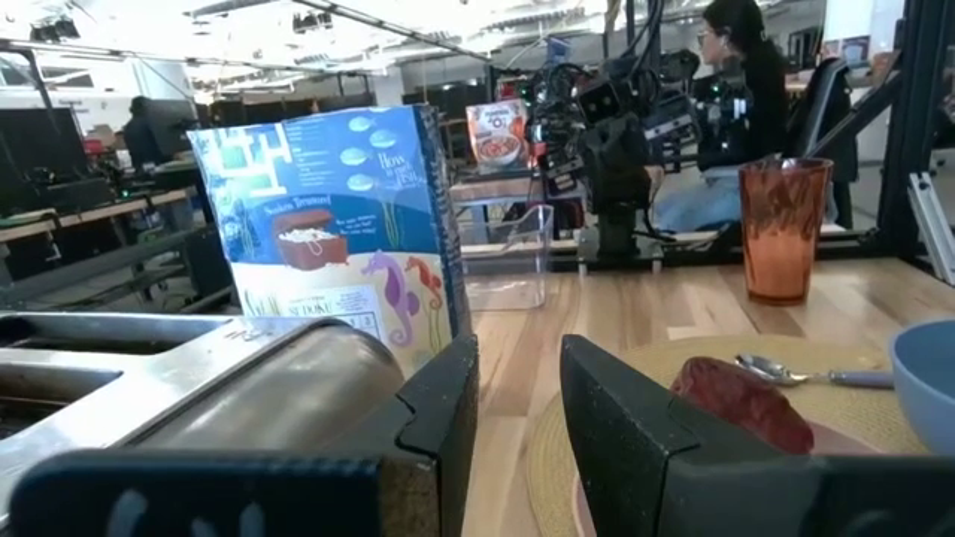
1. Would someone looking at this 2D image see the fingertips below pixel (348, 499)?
No.
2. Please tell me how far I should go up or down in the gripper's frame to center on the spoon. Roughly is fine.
17 cm down.
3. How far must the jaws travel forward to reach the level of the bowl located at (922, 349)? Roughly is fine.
About 20 cm.
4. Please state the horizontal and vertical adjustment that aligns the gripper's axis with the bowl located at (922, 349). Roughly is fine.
30 cm to the right and 11 cm down.
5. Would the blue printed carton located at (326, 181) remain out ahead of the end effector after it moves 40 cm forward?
No.
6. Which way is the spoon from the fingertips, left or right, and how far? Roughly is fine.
32 cm to the right.
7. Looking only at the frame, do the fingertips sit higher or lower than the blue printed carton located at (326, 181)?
Lower.
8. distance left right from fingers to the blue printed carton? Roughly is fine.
13 cm to the left.
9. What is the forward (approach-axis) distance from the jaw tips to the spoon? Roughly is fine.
About 24 cm.
